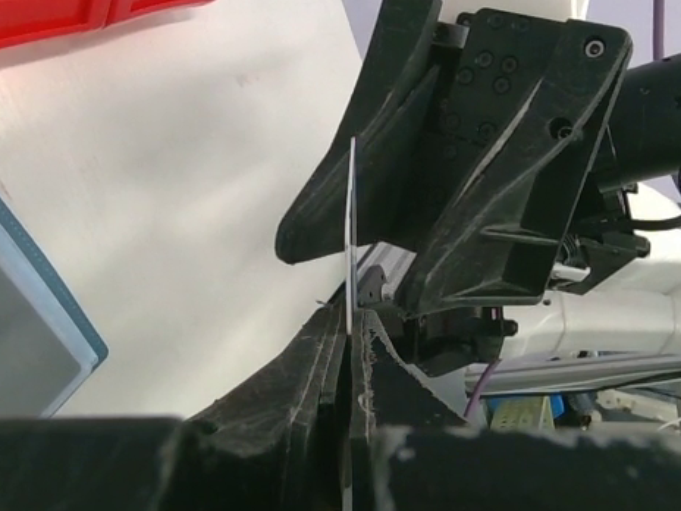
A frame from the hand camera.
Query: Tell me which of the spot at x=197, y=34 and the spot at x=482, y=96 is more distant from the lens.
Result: spot at x=197, y=34
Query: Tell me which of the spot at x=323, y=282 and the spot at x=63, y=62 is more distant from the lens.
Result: spot at x=323, y=282
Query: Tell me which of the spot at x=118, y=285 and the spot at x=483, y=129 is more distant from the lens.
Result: spot at x=118, y=285
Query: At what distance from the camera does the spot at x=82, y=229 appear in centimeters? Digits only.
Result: 31.2
